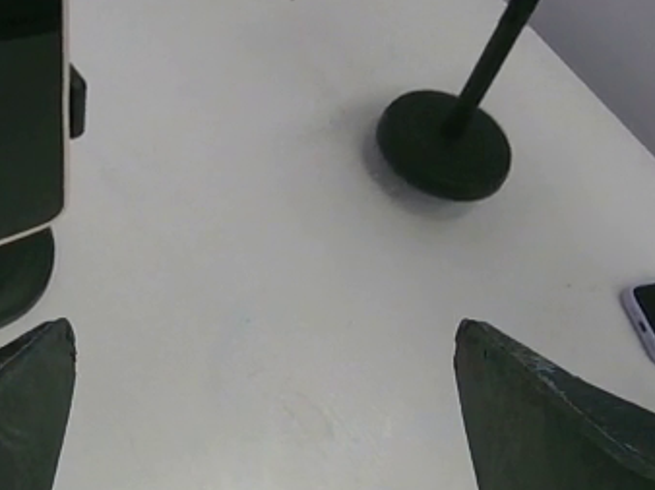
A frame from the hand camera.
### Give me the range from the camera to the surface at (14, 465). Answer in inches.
about 4.5in

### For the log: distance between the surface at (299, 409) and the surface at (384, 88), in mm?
about 320mm

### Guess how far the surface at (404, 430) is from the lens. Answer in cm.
about 52.5cm

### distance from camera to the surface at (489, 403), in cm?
about 13.1cm

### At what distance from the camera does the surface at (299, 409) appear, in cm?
about 50.3cm

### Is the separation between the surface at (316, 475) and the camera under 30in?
yes

